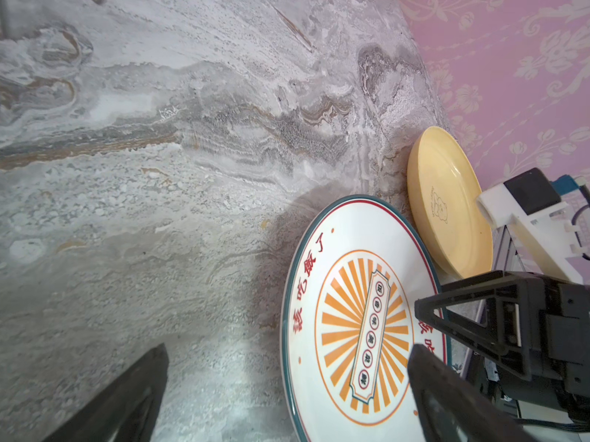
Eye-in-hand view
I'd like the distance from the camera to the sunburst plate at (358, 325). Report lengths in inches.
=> Looks like 8.1 in.
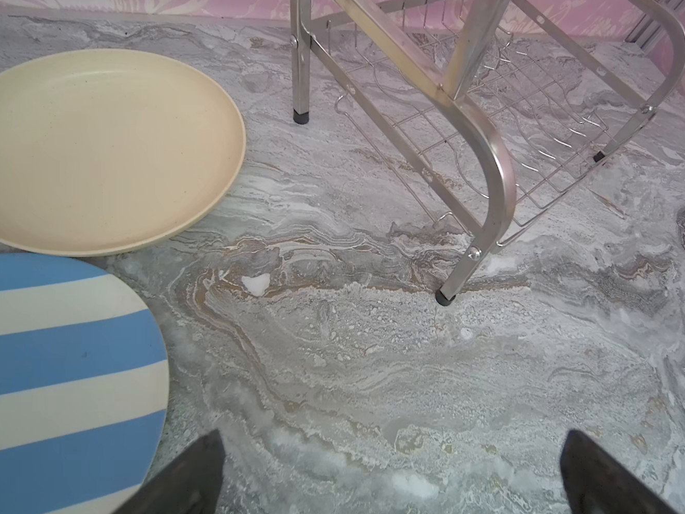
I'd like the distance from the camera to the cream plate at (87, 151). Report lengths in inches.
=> Looks like 12.7 in.
